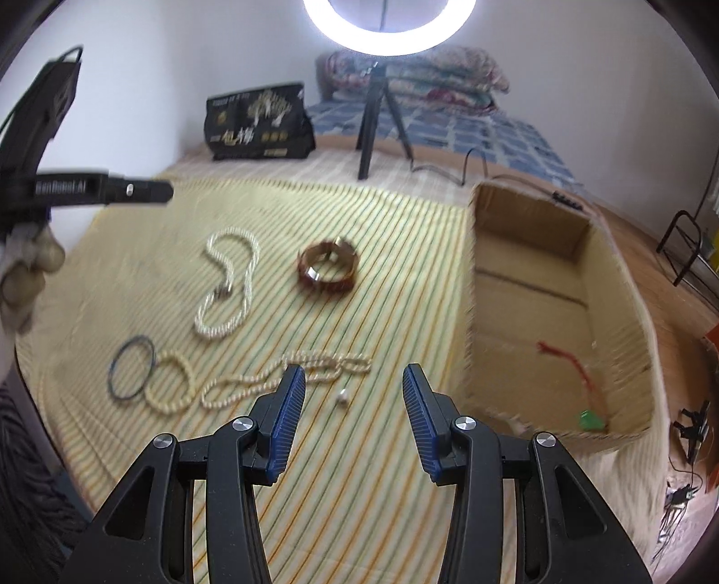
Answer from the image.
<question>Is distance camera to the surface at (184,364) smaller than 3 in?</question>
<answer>No</answer>
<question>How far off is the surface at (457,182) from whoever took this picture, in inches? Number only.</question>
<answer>16.4</answer>
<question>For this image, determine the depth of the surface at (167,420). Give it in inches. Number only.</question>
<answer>6.4</answer>
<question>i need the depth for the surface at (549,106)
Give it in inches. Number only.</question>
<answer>39.0</answer>
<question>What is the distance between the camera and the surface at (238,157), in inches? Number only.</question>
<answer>19.1</answer>
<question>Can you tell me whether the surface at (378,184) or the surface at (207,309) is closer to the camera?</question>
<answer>surface at (207,309)</answer>
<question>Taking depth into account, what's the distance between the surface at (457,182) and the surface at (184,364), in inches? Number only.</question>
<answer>17.8</answer>
